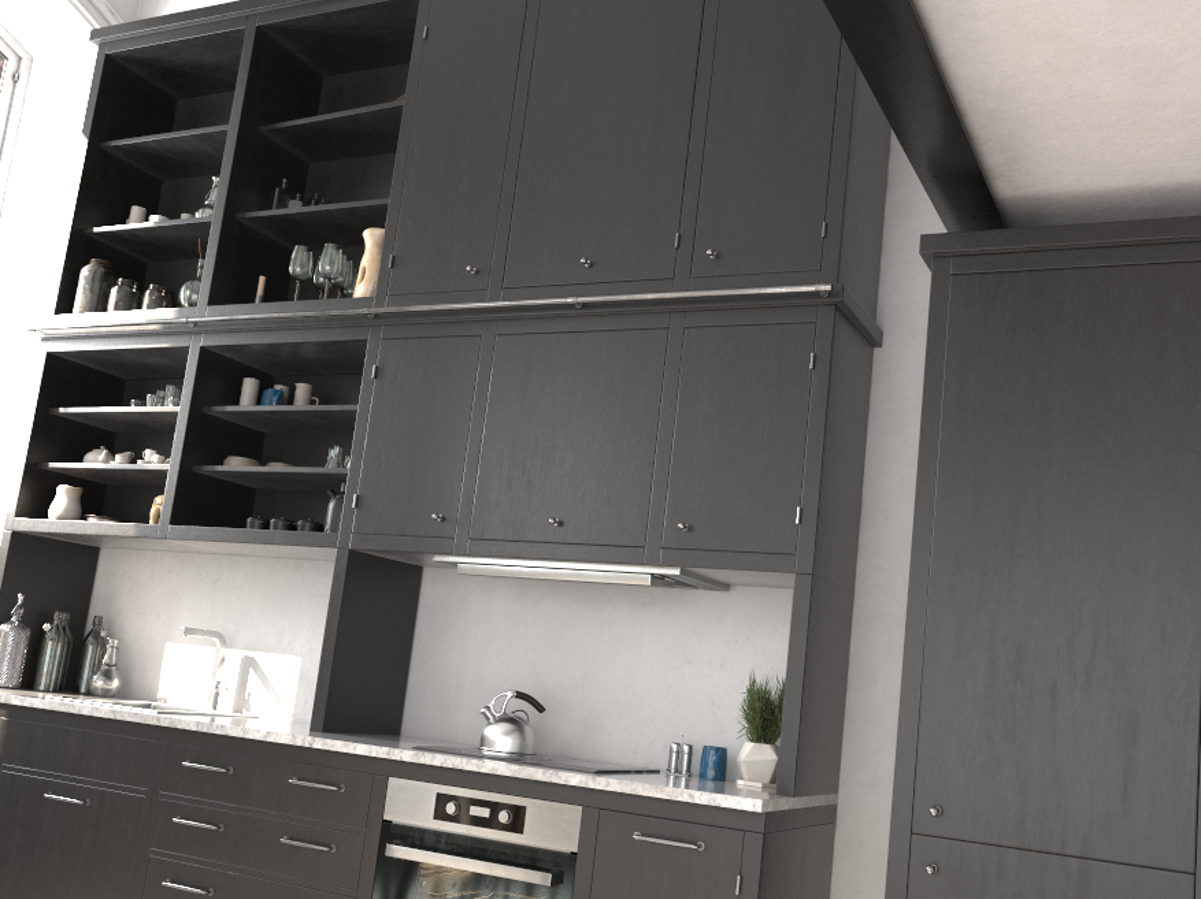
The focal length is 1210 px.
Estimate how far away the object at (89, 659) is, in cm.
470.0
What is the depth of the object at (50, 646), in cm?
457.0
